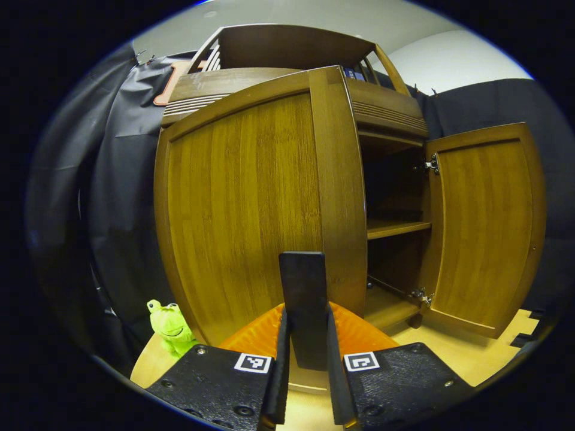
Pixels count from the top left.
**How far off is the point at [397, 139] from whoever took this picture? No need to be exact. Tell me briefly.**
In camera coordinates, the point at [397, 139] has a depth of 31 cm.

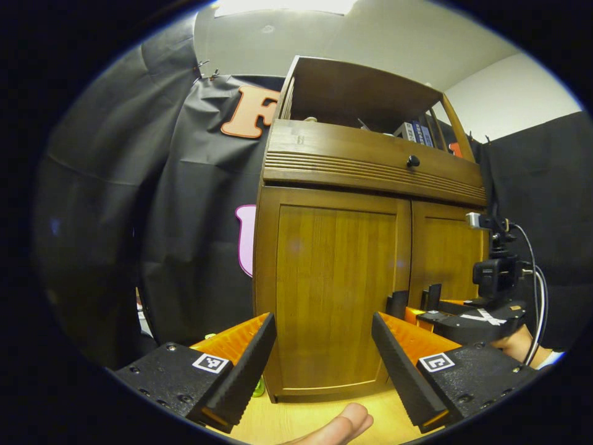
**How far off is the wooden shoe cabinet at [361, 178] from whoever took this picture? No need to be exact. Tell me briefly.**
In camera coordinates, the wooden shoe cabinet at [361, 178] has a depth of 31 cm.

